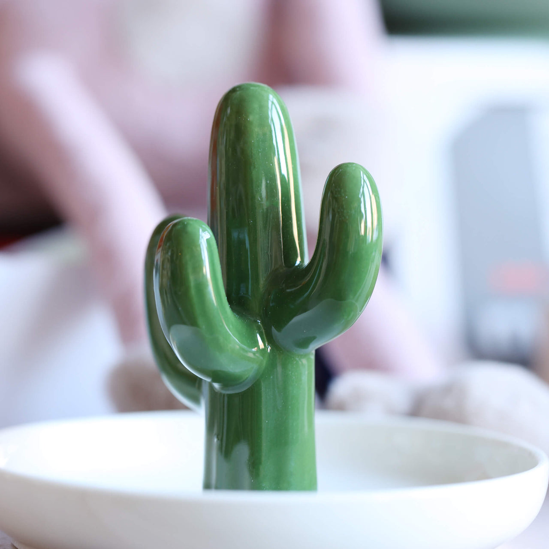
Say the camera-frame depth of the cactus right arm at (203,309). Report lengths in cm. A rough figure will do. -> 18
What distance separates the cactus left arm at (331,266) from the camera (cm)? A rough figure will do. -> 18
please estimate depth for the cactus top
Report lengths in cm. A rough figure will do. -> 20
